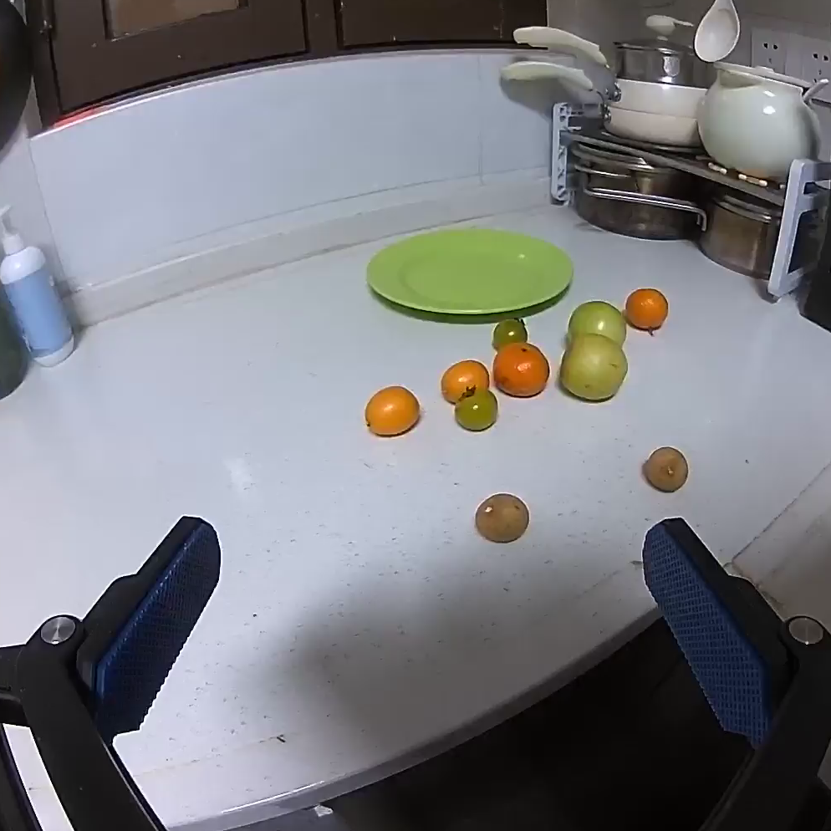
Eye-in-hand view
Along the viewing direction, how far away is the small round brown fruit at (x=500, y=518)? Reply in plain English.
The small round brown fruit at (x=500, y=518) lies at roughly 0.270 meters from the camera.

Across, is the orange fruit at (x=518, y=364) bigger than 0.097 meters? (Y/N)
N

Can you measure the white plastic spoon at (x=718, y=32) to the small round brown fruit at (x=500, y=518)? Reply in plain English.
Measured point to point, the white plastic spoon at (x=718, y=32) and the small round brown fruit at (x=500, y=518) are 0.666 meters apart.

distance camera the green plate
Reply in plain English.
In this image, the depth of the green plate is roughly 0.561 meters.

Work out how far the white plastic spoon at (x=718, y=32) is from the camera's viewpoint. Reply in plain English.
The distance between the camera and the white plastic spoon at (x=718, y=32) comes out to 0.486 meters.

